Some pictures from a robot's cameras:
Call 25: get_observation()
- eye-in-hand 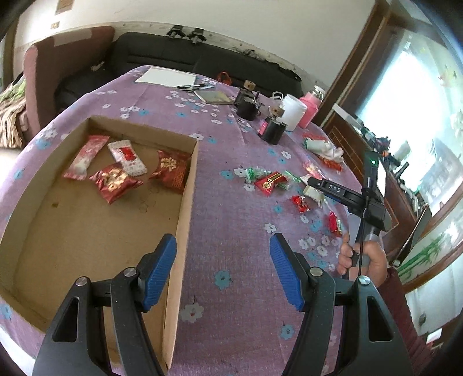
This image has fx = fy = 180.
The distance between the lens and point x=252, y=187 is 31 centimetres.
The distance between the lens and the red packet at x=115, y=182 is 19 centimetres.
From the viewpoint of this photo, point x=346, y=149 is 106 centimetres away.
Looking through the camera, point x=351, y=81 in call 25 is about 108 centimetres away.
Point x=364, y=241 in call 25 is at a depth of 20 centimetres.
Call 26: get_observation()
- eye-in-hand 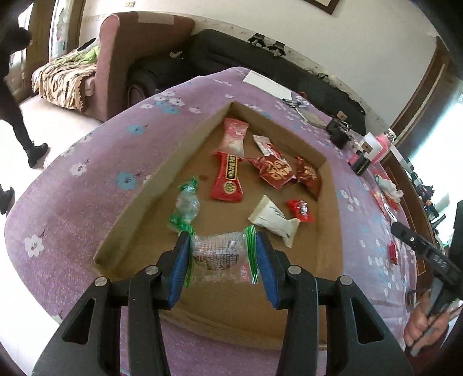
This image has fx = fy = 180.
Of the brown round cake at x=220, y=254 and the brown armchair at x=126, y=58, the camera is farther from the brown armchair.
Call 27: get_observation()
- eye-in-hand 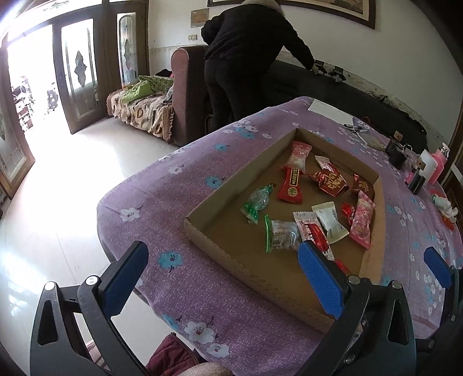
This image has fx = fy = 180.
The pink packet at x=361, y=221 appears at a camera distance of 19 centimetres.
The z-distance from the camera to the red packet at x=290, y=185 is 23 centimetres.
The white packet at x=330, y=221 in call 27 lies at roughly 19 centimetres from the camera.
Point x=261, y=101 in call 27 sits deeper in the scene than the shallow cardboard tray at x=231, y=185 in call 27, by 128 centimetres.
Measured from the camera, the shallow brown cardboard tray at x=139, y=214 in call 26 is 13 centimetres away.
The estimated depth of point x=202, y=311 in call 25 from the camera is 15 centimetres.
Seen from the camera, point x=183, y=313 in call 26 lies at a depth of 11 centimetres.
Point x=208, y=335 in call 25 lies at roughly 14 centimetres from the camera.
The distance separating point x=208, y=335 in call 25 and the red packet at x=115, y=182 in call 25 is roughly 20 centimetres.
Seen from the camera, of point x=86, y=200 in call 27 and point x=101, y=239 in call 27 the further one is point x=86, y=200 in call 27.
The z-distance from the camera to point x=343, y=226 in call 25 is 33 centimetres.
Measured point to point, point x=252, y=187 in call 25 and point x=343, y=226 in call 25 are 24 centimetres apart.
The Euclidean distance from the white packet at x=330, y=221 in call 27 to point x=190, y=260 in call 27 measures 17 centimetres.
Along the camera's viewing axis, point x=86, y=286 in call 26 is 9 centimetres out.
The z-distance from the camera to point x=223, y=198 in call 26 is 19 centimetres.
